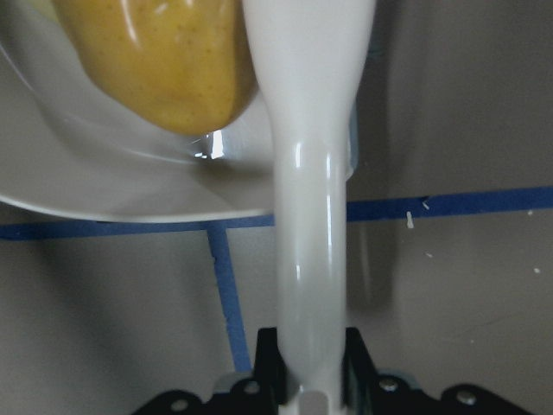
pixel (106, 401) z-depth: 9.9 inches
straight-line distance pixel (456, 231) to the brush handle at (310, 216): 3.3 inches
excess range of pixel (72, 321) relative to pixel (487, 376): 1.3 inches
